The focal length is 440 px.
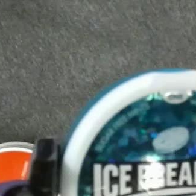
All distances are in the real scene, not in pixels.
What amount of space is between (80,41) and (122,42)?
0.035m

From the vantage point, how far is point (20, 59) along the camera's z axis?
1.205 feet

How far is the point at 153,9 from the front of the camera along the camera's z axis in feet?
1.229

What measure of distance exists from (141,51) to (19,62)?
0.103m

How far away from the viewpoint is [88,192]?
0.492 feet

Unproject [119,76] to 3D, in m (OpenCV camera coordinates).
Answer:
(0.018, -0.018, 0.380)

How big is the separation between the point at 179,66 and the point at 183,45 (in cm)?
1.8

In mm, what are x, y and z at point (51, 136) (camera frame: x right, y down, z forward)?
(-40, 33, 379)

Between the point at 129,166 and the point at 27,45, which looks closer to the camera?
the point at 129,166

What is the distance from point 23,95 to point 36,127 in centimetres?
2.9

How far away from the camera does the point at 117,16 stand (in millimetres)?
372

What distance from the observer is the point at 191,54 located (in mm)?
385

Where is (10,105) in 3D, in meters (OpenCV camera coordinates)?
(-0.074, 0.007, 0.371)

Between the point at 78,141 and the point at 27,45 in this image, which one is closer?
the point at 78,141

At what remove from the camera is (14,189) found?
12.2 cm

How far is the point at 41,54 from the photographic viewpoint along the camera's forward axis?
36.9 cm

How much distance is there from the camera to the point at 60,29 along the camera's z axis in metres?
0.368

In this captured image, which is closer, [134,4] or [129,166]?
[129,166]

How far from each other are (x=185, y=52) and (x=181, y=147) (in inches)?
9.47

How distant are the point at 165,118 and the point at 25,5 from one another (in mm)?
239

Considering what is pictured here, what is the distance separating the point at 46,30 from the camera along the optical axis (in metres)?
0.367
